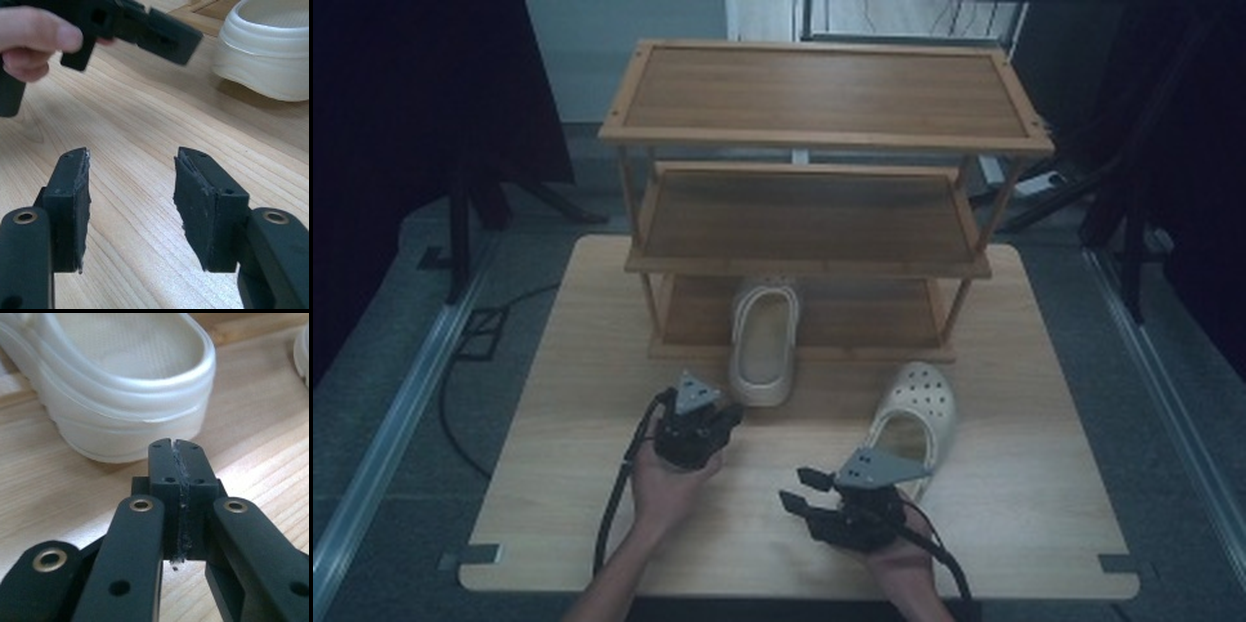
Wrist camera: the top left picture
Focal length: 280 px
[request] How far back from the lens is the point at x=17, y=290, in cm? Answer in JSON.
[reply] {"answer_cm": 4.6}
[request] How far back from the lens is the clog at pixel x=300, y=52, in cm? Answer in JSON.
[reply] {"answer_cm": 20.5}
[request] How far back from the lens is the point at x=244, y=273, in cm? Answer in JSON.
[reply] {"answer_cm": 7.6}
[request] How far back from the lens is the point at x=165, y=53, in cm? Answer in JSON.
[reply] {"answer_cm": 18.8}
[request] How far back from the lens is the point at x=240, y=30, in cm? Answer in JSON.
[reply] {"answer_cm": 20.9}
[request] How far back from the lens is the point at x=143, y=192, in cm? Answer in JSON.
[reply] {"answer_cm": 18.8}
